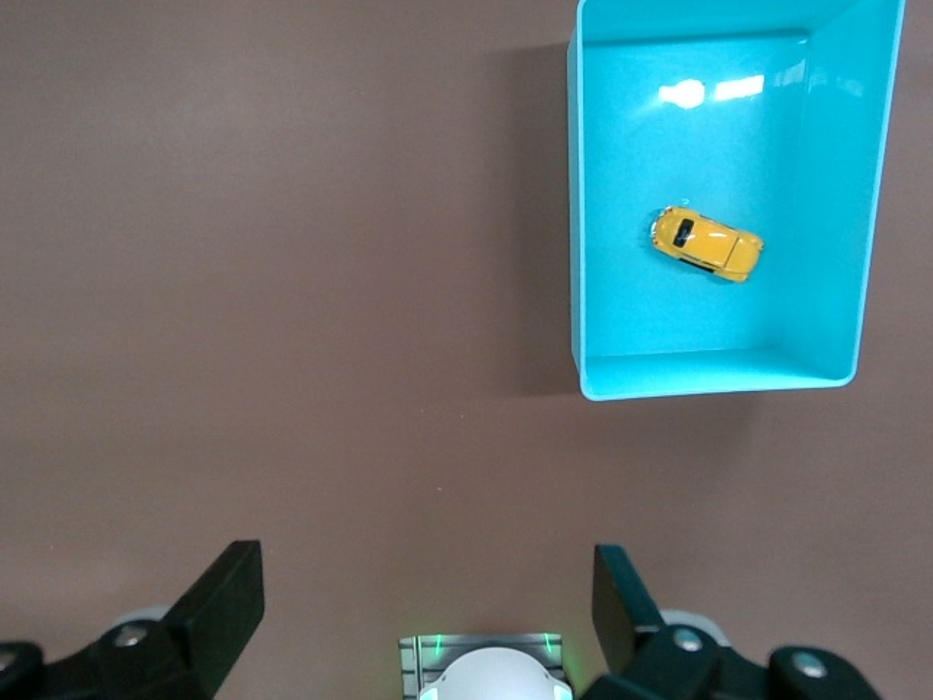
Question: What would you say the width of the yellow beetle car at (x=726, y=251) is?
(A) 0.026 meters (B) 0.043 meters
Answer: (B)

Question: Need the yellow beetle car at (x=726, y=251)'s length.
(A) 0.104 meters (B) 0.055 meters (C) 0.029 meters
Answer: (A)

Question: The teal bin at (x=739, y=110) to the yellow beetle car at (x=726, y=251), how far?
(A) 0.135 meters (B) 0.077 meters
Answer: (A)

